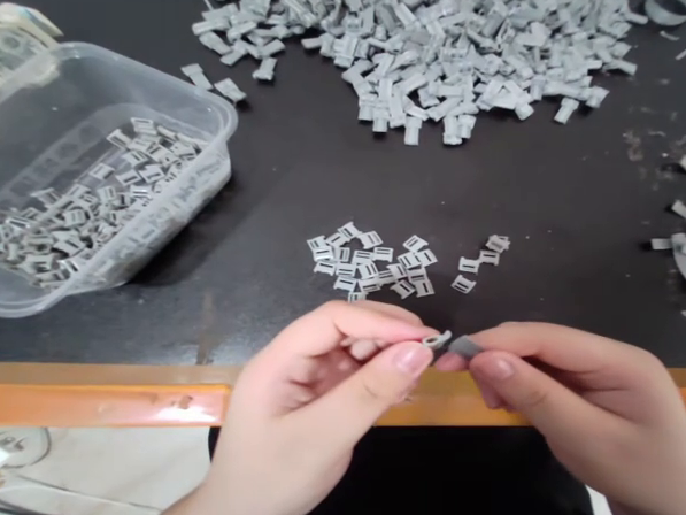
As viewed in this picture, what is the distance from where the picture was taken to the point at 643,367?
113mm

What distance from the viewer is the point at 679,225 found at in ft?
0.753

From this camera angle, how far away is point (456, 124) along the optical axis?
25.8cm

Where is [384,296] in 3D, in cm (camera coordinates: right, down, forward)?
(2.7, 3.3, 22.8)

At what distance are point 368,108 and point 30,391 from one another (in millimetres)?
1194

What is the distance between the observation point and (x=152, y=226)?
0.744 ft

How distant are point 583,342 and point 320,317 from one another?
9.7 cm

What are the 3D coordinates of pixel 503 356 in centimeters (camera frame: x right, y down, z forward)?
(5.7, 4.7, 12.0)

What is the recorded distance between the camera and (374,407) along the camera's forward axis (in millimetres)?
119

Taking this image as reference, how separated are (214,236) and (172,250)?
0.029 meters

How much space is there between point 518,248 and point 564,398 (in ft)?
0.483

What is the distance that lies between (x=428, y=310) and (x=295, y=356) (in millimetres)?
116

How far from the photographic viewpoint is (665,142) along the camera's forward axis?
24.9 centimetres

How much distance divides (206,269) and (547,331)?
202mm

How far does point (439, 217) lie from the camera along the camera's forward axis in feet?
0.795

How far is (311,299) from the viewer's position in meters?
0.231

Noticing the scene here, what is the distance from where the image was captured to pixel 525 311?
22.0 cm

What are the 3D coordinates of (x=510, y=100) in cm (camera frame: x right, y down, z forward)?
(12.4, -15.4, 25.8)
